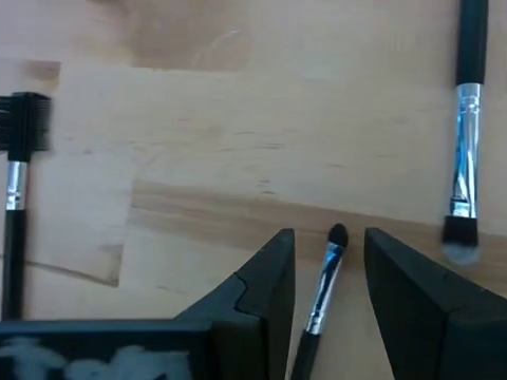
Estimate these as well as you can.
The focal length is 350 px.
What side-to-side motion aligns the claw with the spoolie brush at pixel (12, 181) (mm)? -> 136 mm to the left
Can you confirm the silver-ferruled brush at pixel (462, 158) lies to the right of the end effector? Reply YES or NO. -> YES
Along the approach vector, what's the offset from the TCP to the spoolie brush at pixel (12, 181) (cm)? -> 4.3 cm
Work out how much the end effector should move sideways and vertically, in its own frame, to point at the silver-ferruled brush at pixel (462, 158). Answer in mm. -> 39 mm to the right, 26 mm up
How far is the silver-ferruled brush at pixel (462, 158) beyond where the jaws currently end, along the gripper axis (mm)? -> 8 mm
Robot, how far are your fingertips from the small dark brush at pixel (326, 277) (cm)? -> 1.4 cm
